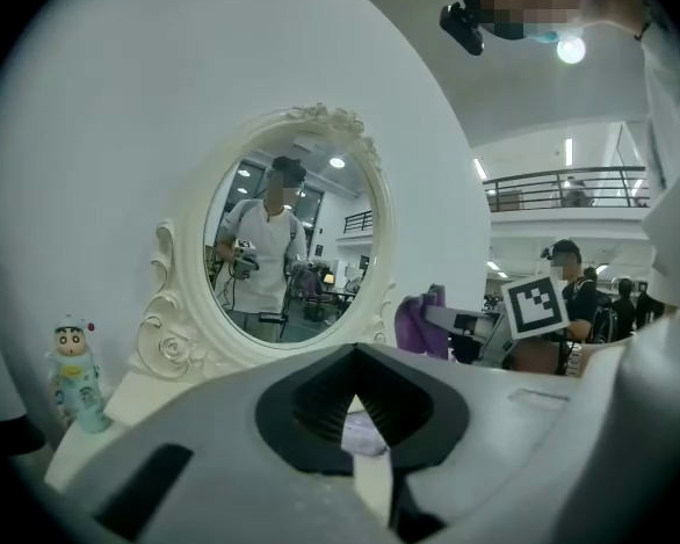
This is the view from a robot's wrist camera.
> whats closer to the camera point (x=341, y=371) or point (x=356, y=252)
point (x=341, y=371)
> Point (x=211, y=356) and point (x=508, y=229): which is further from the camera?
point (x=508, y=229)
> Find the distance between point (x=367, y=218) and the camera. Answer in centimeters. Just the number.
52.3
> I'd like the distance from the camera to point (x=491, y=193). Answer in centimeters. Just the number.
279.0
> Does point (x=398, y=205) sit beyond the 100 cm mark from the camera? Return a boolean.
False
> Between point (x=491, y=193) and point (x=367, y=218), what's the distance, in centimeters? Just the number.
415.3
